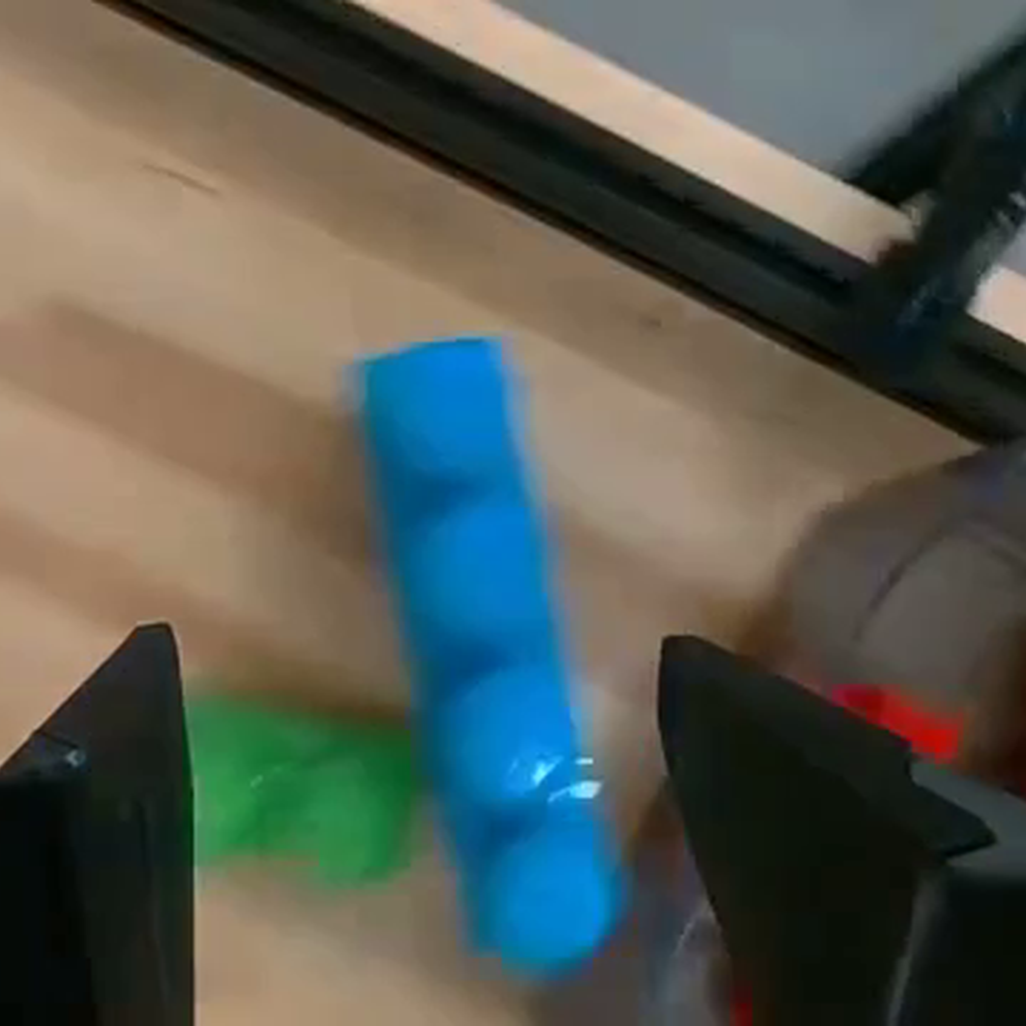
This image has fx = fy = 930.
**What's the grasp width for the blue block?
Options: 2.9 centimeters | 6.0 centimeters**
2.9 centimeters

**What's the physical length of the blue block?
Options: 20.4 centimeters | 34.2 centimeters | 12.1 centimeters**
12.1 centimeters

